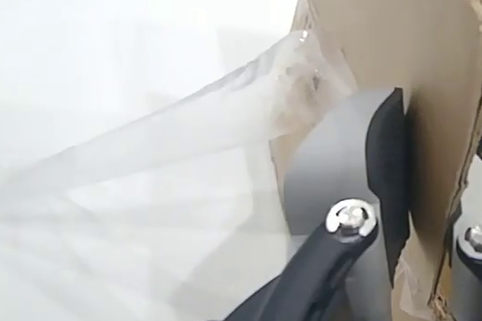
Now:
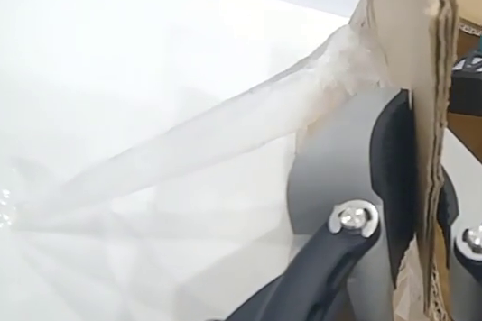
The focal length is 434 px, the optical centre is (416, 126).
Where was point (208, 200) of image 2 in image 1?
[176, 189]
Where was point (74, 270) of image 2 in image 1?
[46, 272]
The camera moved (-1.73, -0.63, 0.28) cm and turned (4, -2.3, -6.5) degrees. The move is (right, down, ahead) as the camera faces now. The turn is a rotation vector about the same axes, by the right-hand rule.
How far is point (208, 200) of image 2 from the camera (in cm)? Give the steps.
Same point in image 1: (176, 189)
Lens distortion: too large to triangulate
Depth by eye ≈ 32.2 cm
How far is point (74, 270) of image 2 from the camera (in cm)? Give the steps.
Same point in image 1: (46, 272)
Lens distortion: too large to triangulate
Depth by eye ≈ 25.1 cm
